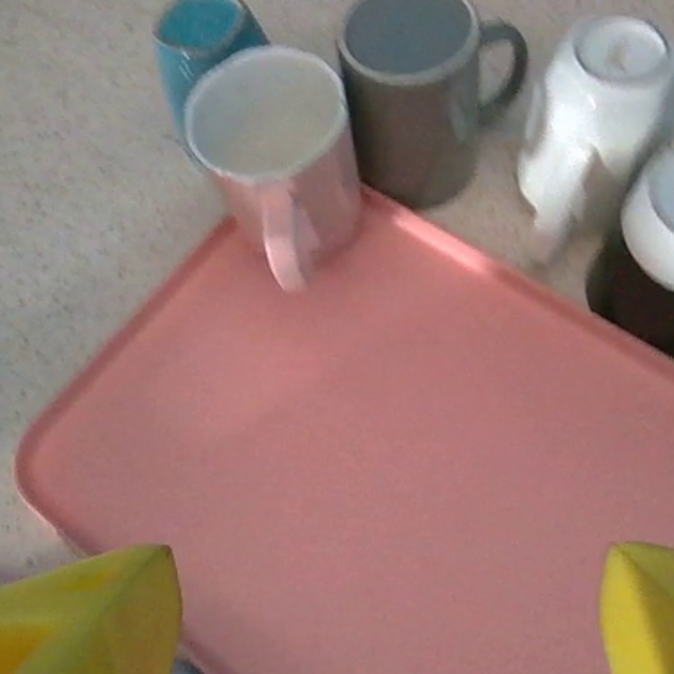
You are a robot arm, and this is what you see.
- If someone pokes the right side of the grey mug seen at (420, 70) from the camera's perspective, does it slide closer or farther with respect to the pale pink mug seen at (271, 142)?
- closer
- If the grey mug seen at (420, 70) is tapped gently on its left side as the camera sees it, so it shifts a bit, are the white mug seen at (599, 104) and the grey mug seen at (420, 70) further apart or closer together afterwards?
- closer together
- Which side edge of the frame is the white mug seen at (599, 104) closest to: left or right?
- right
